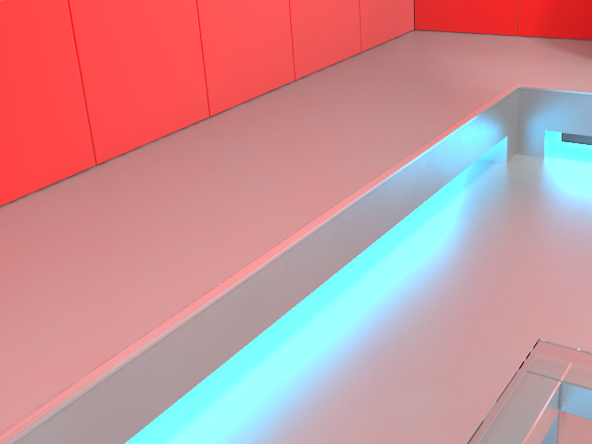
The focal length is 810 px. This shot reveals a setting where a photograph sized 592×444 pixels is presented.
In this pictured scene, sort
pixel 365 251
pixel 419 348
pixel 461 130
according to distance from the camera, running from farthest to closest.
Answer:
pixel 461 130, pixel 365 251, pixel 419 348

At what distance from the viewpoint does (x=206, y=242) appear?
180 centimetres

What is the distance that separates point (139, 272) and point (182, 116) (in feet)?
3.26

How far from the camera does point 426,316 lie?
76.0 inches

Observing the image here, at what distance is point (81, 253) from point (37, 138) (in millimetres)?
492

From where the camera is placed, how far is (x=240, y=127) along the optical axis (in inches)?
101

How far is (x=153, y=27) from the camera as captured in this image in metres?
2.41

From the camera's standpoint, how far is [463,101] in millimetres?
2664

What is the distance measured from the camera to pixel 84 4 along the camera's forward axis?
7.17ft

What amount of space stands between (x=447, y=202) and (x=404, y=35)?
4.65 feet

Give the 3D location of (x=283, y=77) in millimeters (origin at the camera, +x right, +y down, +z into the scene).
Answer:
(-47, -535, 2993)

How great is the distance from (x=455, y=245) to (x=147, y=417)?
1.10 metres

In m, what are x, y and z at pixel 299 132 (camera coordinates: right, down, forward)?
(0.01, -0.27, 2.48)

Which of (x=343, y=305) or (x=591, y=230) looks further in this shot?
(x=591, y=230)

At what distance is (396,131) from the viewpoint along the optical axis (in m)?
2.42

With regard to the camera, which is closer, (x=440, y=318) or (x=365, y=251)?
(x=440, y=318)

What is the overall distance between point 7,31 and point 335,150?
2.99ft

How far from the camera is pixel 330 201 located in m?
1.97

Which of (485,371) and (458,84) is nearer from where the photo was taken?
(485,371)

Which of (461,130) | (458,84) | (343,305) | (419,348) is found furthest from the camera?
(458,84)

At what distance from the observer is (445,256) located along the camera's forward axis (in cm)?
220

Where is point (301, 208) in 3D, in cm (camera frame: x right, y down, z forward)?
(1, -3, 194)

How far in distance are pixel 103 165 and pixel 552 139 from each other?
157 centimetres
